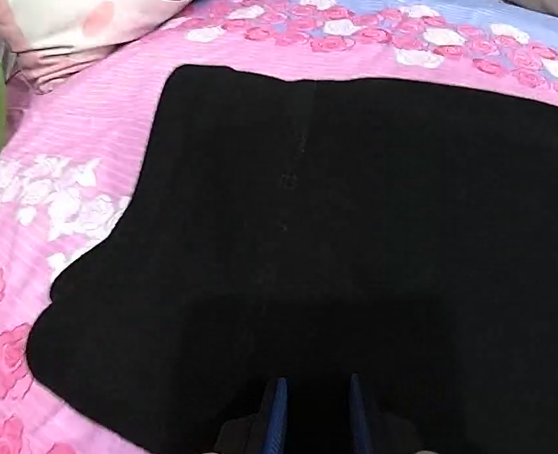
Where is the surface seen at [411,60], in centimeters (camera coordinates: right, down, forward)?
(9.9, -13.2, 28.6)

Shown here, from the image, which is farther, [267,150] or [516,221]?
[267,150]

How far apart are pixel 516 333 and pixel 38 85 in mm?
481

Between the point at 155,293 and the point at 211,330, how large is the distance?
0.030 metres

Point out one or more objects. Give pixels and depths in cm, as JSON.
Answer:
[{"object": "pants", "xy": [451, 261], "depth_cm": 14.0}]

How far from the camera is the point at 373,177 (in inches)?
6.40

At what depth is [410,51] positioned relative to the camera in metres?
0.297

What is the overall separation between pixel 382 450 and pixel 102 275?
0.137 m

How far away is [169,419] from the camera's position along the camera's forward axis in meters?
0.127

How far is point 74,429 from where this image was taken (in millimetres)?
134

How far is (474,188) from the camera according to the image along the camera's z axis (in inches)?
6.04

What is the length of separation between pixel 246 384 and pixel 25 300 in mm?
134

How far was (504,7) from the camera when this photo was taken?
0.362m

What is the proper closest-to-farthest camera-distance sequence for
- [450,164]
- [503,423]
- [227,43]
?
1. [503,423]
2. [450,164]
3. [227,43]

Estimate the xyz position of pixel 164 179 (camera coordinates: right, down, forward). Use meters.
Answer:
(-0.053, -0.023, 0.182)

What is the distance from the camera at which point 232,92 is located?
0.622 ft

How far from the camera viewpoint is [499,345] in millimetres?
120

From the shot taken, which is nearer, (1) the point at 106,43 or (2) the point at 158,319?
(2) the point at 158,319
